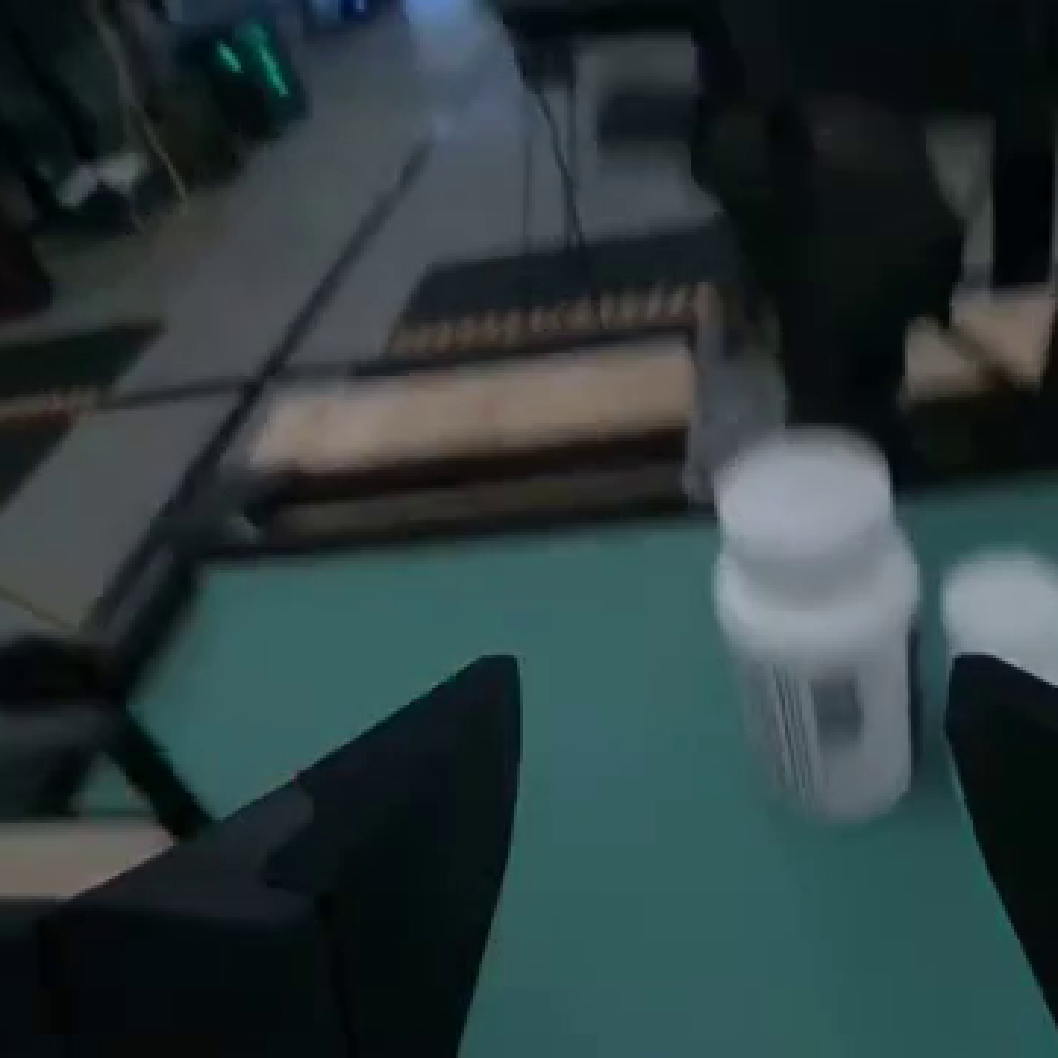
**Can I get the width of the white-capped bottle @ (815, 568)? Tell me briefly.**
Something like 58 millimeters.

